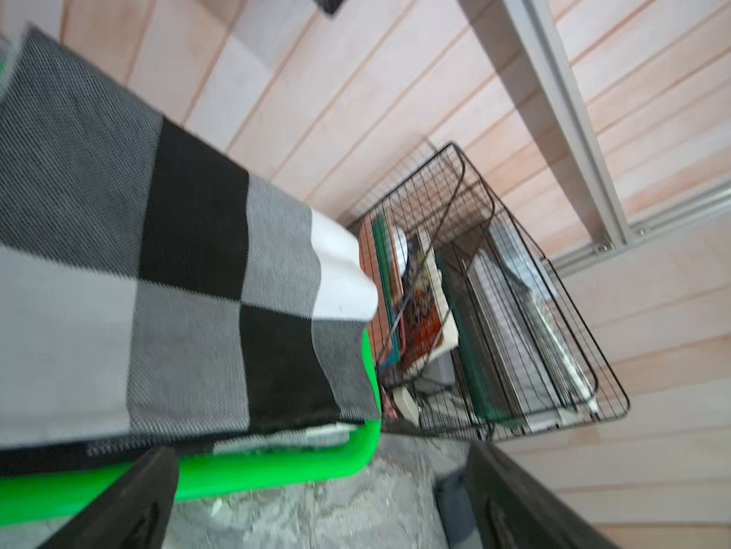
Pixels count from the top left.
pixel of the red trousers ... Red trousers not found
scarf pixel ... (103,285)
